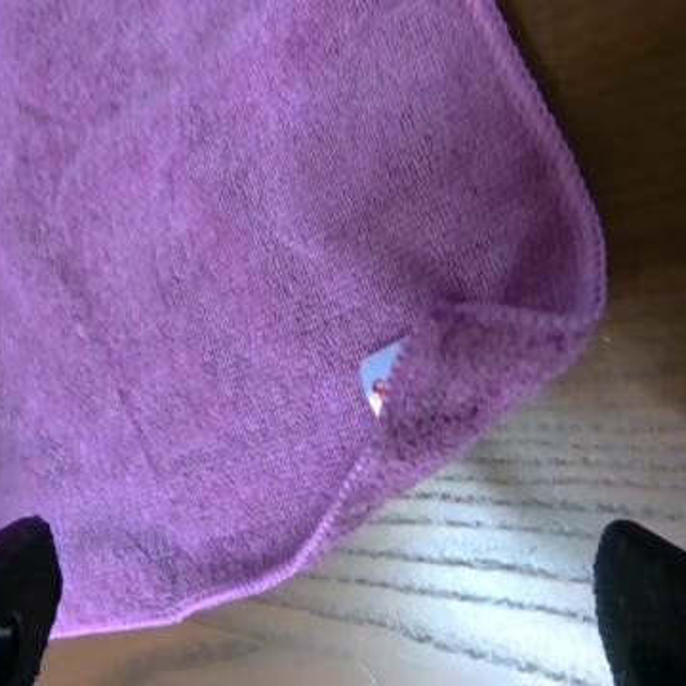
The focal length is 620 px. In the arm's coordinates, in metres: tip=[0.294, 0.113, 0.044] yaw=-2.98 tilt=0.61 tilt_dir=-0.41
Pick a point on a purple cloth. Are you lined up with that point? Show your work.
Purple cloth: pixel (153, 201)
Spot straight below the gripper: (411, 492)
Offset right in the image ≈ -0.087 m
Offset up in the image ≈ 0.065 m
Image right, in the arm's axes = (cos(yaw), sin(yaw)) = (cos(-2.98), sin(-2.98)) = (-0.987, -0.161)
Image up, in the arm's axes = (-sin(yaw), cos(yaw)) = (0.161, -0.987)
Move = offset right * image right + offset up * image up = -0.087 * (-0.987, -0.161) + 0.065 * (0.161, -0.987) = (0.096, -0.050) m
Goal = tip + move = (0.294, 0.113) + (0.096, -0.050) = (0.390, 0.063) m
Distance to move = sqrt(0.096^2 + (-0.050)^2) = 0.108 m
Lined up (within 0.02 m)? 0.108 >= 0.02, so no
